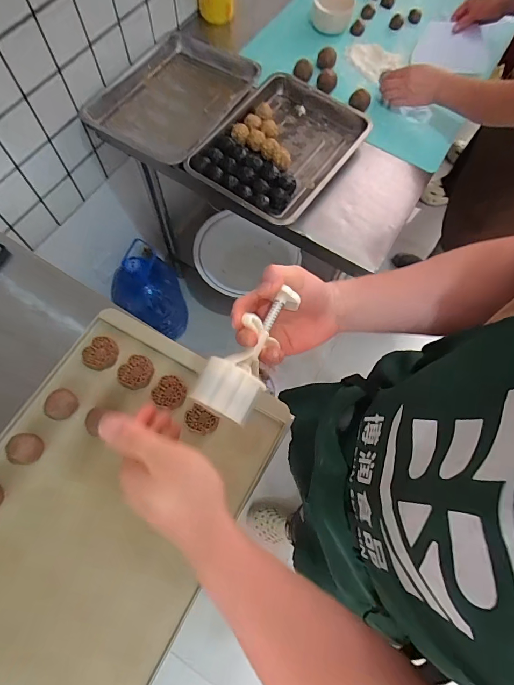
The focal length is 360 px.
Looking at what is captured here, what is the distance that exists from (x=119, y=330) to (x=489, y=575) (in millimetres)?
617

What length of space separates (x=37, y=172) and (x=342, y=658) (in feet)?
3.33

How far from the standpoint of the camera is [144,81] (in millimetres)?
844

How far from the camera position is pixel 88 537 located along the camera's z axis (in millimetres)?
568

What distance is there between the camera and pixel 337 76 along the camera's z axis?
837 millimetres

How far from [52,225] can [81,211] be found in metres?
0.15

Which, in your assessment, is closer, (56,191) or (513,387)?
(513,387)

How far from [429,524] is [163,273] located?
3.597 feet

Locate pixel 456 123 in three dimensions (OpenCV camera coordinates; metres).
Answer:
(0.459, -0.502, 0.830)

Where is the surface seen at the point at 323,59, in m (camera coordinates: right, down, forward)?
(0.157, -0.664, 0.850)

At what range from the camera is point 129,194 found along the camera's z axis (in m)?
1.10

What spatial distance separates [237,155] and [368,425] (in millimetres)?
646

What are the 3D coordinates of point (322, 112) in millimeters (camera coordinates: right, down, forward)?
(149, -524, 823)

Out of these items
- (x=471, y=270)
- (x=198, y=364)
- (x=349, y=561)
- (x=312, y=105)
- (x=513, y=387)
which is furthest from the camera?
(x=312, y=105)

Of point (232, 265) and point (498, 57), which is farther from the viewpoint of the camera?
point (232, 265)

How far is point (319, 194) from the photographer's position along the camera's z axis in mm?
748

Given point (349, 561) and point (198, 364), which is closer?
point (349, 561)

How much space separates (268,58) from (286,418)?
88.2 cm

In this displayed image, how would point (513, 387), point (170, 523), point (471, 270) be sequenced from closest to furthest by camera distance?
point (513, 387)
point (170, 523)
point (471, 270)

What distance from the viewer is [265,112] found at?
0.81m

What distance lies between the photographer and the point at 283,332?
435 mm

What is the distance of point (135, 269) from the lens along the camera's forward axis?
42.85 inches

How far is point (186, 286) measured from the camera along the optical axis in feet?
5.01
